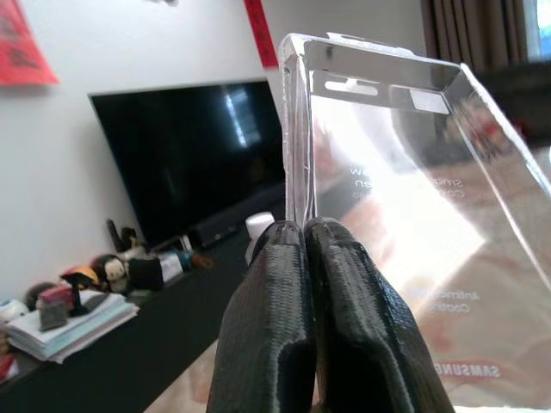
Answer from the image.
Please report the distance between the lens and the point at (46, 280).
It's about 114.1 cm away.
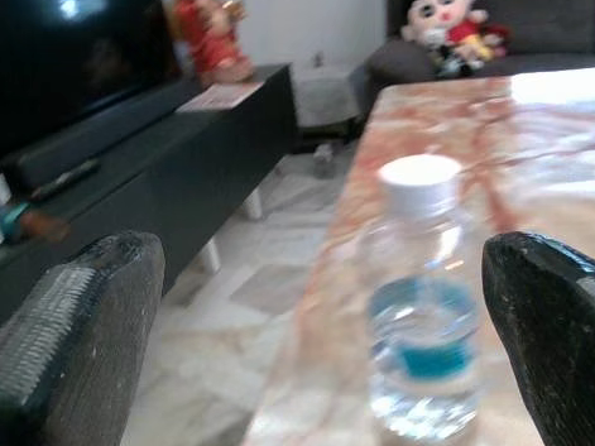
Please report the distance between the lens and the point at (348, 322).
It's about 34.2 cm away.
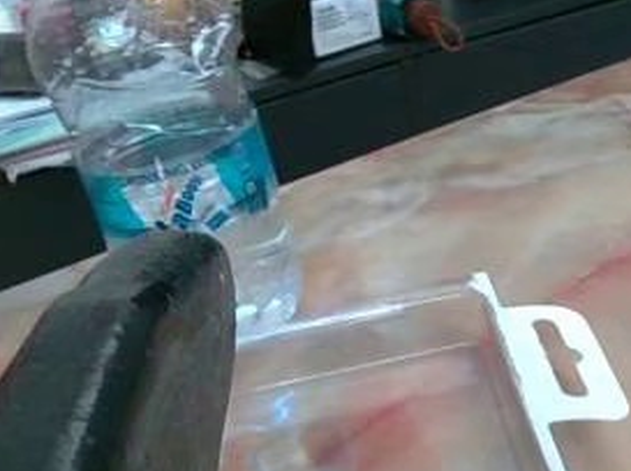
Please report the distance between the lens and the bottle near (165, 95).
It's about 24.3 cm away.
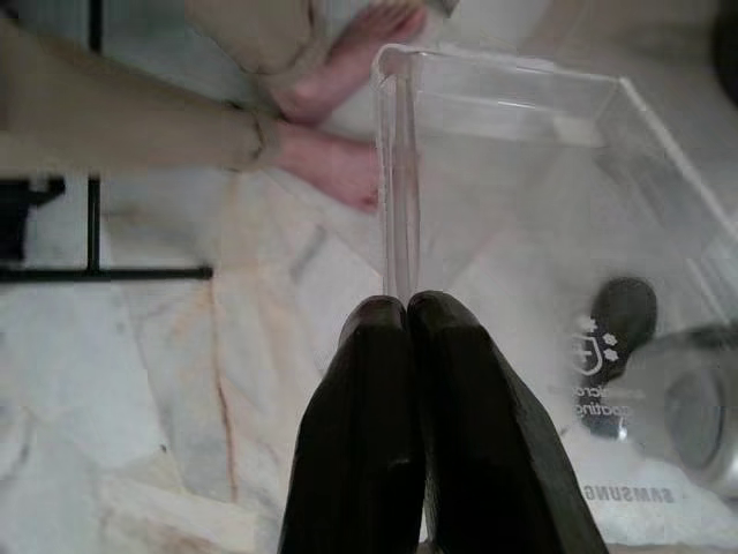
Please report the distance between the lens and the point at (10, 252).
It's about 85.0 cm away.
